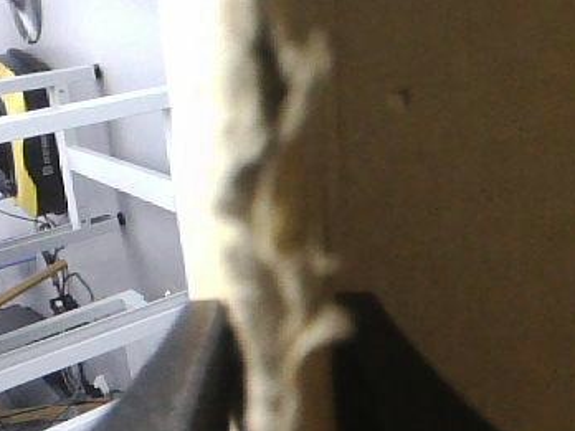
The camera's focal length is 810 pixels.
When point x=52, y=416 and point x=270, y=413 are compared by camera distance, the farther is point x=52, y=416.
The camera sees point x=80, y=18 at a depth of 2.87 m.
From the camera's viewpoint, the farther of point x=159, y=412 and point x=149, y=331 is point x=149, y=331.
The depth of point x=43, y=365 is 1.91 m.
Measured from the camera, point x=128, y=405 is 0.09 m away.
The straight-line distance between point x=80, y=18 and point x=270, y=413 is 2.95 m.
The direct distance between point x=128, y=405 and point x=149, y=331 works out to 2.02 m.
